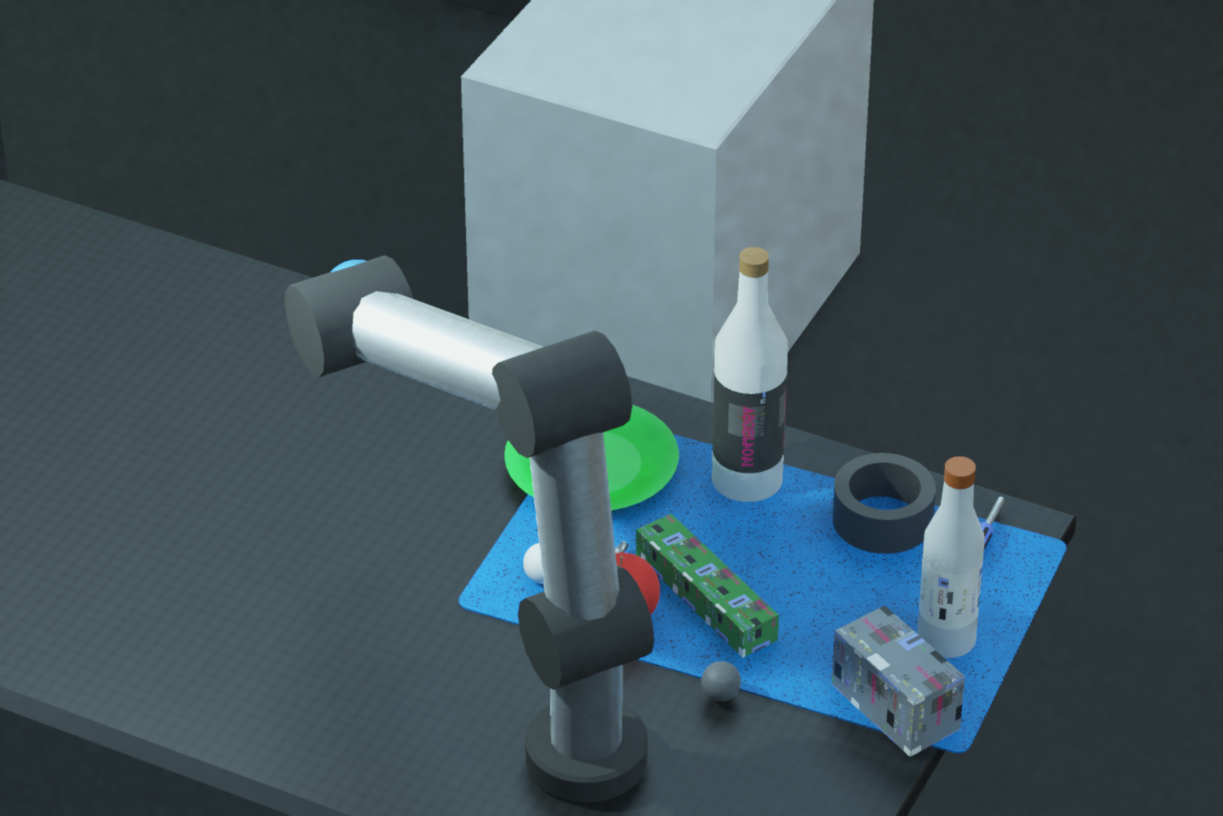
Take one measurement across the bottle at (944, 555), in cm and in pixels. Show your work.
Actual size ≈ 5.9 cm
Edge pixels: (923, 554), (982, 559)
Apparent size = sqrt((982 - 923)^2 + (559 - 554)^2) = 59 px
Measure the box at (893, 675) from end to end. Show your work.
Actual size ≈ 15.3 cm
Edge pixels: (841, 628), (955, 732)
Apparent size = sqrt((955 - 841)^2 + (732 - 628)^2) = 154 px
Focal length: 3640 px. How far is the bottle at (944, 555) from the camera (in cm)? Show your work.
Depth = focal length * actual size / apparent size = 3640 * 5.9 / 59 = 364.0 cm
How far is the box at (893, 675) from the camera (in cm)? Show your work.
Depth = focal length * actual size / apparent size = 3640 * 15.3 / 154 = 361.6 cm
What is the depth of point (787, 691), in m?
3.660
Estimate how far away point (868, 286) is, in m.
5.636
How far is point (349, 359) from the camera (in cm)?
346.3
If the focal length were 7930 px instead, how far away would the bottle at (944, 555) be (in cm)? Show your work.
Depth = focal length * actual size / apparent size = 7930 * 5.9 / 59 = 793.0 cm
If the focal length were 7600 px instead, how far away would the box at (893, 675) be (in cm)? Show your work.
Depth = focal length * actual size / apparent size = 7600 * 15.3 / 154 = 755.1 cm
